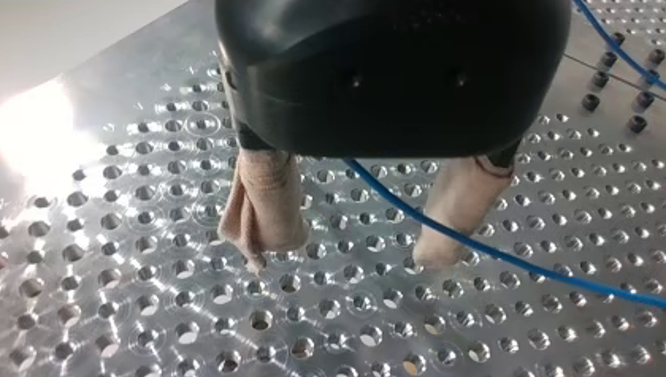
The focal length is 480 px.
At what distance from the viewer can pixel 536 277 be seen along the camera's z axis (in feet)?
0.731

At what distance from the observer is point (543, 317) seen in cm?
20.9

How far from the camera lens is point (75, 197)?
0.218 m

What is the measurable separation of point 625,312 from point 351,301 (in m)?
0.126

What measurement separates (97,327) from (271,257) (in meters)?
0.072

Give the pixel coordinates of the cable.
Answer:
[527,266]

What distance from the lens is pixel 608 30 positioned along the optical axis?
0.370 meters

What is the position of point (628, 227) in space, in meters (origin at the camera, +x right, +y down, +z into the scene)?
(0.153, 0.020, 0.248)

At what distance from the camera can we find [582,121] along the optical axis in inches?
11.71

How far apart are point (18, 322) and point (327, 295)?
11.8 centimetres

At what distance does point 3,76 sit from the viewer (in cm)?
26.0

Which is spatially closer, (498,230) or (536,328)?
(536,328)

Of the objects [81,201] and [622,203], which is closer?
[81,201]

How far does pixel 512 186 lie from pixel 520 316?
2.98 inches

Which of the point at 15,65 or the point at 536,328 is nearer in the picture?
the point at 536,328

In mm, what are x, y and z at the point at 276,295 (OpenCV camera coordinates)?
(-24, 45, 200)

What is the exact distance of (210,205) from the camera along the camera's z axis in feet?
0.736

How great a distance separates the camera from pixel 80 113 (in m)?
0.249
